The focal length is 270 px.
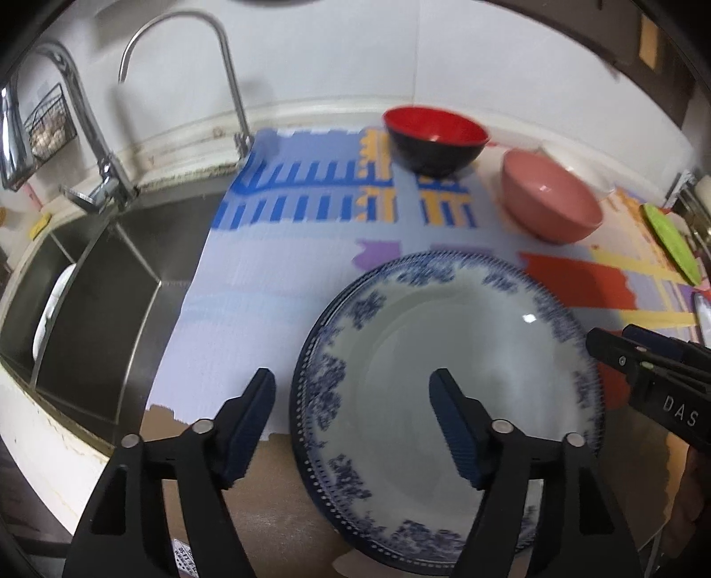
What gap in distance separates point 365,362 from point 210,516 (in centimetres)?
12.5

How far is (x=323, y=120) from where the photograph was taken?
12.51 inches

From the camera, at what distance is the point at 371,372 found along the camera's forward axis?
0.157m

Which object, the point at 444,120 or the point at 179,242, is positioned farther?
the point at 179,242

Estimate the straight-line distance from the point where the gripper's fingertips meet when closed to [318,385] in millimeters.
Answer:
24

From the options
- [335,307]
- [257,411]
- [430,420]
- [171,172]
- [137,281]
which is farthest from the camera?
[137,281]

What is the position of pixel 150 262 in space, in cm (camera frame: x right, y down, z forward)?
(-37.7, -7.5, 40.4)

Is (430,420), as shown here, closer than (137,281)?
Yes

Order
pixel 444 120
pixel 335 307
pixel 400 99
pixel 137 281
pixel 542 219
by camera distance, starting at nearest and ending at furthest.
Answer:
pixel 335 307
pixel 542 219
pixel 444 120
pixel 400 99
pixel 137 281

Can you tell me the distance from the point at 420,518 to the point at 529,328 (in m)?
0.143

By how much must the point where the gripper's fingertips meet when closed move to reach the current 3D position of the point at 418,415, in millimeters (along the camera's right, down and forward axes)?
(38, 29, 13)

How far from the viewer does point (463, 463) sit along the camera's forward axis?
6.8 cm

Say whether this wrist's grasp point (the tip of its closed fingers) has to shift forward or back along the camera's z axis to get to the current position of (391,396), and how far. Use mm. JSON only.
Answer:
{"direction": "forward", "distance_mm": 19}

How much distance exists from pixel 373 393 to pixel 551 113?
0.471 meters

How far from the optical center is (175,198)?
30.7cm

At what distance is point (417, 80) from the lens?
0.269 meters

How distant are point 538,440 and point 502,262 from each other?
0.151 meters

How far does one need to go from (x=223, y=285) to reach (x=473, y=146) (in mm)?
252

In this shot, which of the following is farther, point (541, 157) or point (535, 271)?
point (541, 157)

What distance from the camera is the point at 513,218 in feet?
0.776

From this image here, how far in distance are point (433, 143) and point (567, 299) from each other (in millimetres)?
181

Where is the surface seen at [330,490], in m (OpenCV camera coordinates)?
(-0.011, 0.092, 0.111)

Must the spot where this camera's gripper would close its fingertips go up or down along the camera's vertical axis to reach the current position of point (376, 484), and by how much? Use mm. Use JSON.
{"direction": "down", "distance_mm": 59}

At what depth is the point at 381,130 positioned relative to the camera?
1.046ft

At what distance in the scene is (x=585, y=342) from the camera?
145 millimetres

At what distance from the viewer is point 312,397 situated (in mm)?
138

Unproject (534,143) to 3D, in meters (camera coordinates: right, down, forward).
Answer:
(0.285, -0.249, 0.304)
